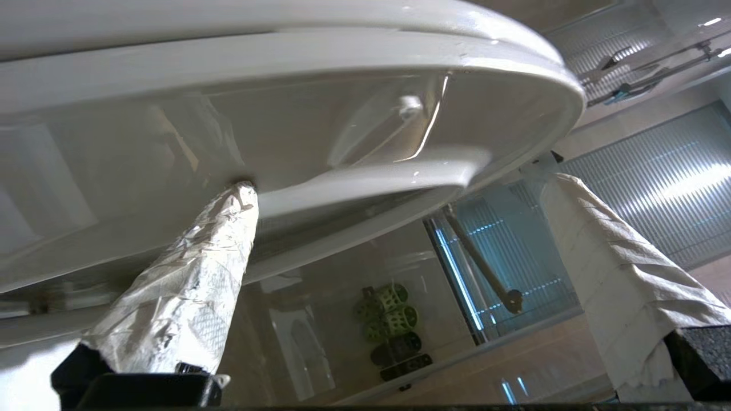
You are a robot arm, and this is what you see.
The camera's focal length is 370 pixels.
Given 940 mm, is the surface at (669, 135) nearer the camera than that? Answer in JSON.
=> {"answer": false}
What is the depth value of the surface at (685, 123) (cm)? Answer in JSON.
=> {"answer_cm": 140.2}
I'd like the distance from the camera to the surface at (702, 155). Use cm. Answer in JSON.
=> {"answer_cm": 137.7}
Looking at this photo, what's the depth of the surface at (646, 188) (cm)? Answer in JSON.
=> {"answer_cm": 137.4}
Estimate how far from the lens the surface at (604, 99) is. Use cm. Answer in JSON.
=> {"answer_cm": 105.2}
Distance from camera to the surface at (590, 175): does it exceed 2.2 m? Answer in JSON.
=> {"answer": false}
